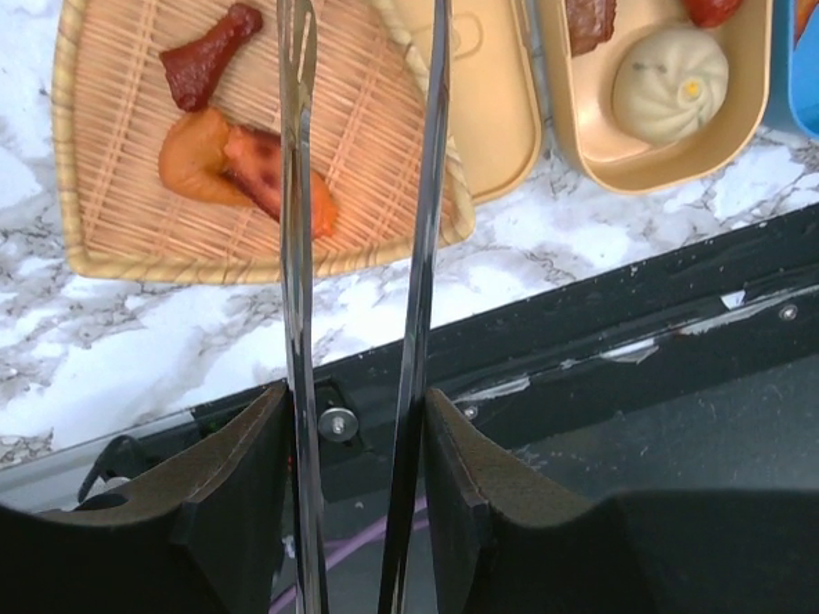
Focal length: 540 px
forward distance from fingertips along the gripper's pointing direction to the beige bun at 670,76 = 0.199 m
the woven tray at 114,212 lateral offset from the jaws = Left by 0.145 m
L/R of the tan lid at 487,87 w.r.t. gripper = Right
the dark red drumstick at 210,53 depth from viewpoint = 0.275 m
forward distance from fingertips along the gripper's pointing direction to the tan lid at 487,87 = 0.219 m
